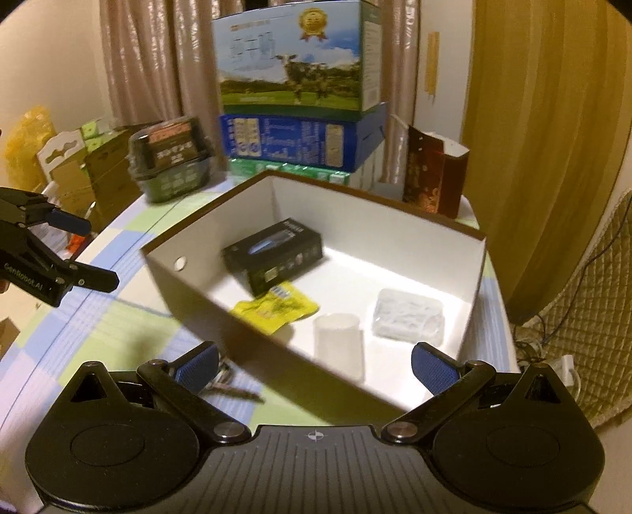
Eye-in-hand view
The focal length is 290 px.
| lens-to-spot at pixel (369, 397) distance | 7.3 inches |
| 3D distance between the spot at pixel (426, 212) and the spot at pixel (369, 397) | 9.8 inches |
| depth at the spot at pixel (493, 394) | 2.9 inches |
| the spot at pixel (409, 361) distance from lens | 12.8 inches |
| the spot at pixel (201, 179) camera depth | 25.3 inches |
